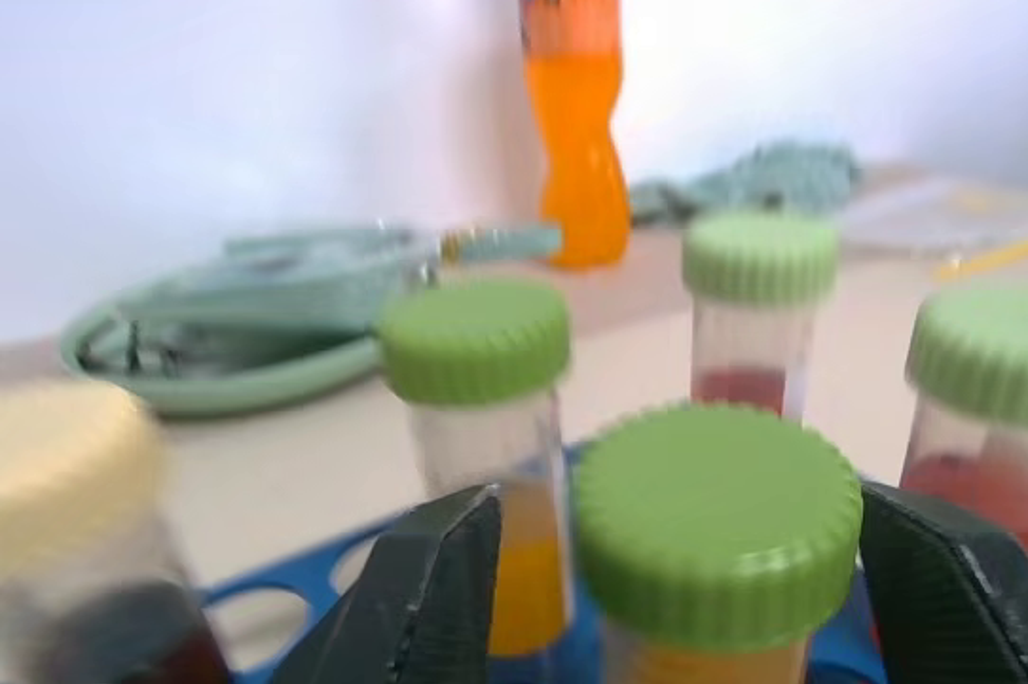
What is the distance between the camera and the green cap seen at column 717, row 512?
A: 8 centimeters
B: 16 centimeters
A
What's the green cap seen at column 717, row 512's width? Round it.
3 centimeters
